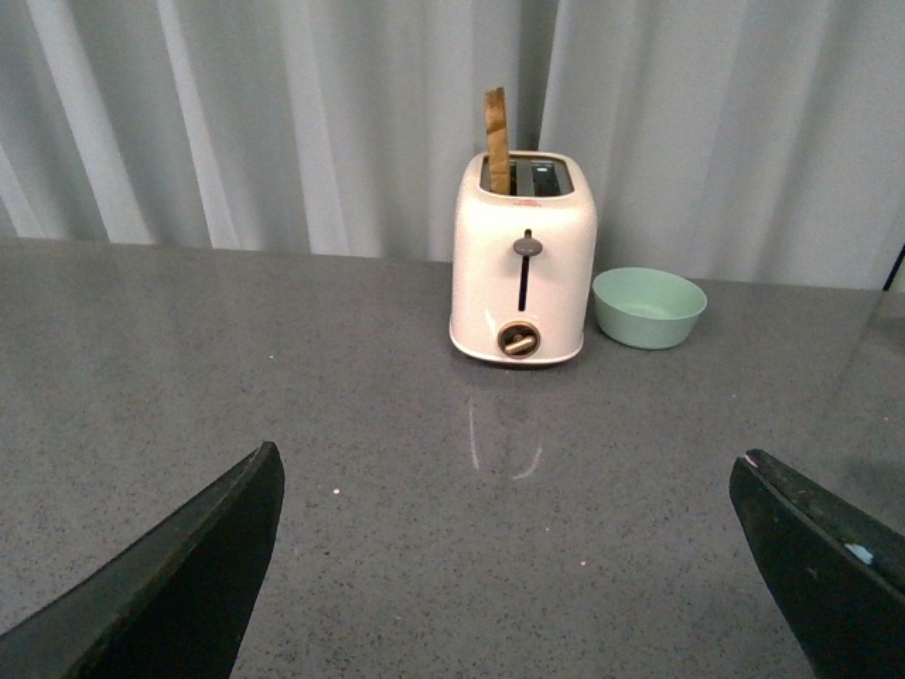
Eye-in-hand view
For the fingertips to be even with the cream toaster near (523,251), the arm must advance 36.5 cm.
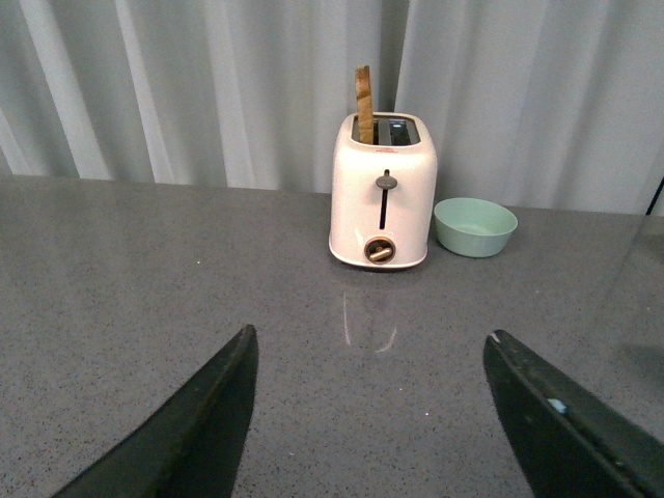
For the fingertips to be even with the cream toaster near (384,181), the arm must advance 36.1 cm.
